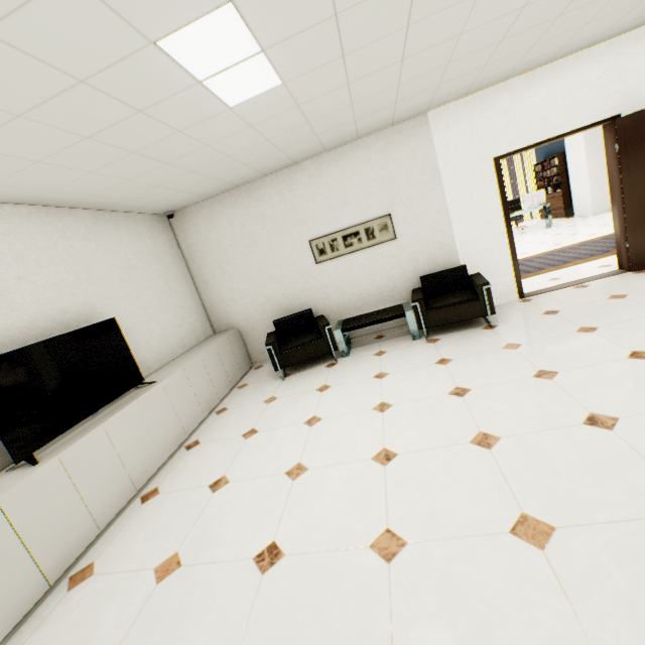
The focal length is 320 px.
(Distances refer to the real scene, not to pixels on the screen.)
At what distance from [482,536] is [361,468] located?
0.96 meters

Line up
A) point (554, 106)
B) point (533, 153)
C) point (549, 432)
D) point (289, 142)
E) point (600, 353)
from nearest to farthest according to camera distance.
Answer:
1. point (549, 432)
2. point (600, 353)
3. point (289, 142)
4. point (554, 106)
5. point (533, 153)

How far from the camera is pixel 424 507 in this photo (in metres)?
1.99

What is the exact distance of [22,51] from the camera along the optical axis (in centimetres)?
157

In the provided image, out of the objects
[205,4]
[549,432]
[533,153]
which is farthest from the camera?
[533,153]

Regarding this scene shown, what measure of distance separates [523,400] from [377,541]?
5.52 feet

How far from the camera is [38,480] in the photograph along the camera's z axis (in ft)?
7.73

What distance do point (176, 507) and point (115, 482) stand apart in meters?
0.66

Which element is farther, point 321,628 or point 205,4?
point 205,4

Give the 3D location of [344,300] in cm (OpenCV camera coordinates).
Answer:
(37, -37, 547)

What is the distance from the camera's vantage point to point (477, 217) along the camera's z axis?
481 cm

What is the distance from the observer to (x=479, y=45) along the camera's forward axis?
3062mm

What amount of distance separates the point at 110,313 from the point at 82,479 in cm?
199

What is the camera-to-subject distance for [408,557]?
1722 mm

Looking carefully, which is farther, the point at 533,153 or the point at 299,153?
the point at 533,153

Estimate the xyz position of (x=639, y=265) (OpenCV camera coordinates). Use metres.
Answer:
(4.48, -0.80, 4.56)

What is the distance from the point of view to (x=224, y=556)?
210 centimetres

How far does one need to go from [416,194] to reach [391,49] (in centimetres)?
240

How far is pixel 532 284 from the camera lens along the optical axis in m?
5.51

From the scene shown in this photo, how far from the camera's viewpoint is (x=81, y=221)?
12.7ft

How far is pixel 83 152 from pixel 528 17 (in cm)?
400

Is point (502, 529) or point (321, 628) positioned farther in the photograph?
point (502, 529)

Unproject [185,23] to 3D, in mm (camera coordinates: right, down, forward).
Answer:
(-727, -1591, 1717)
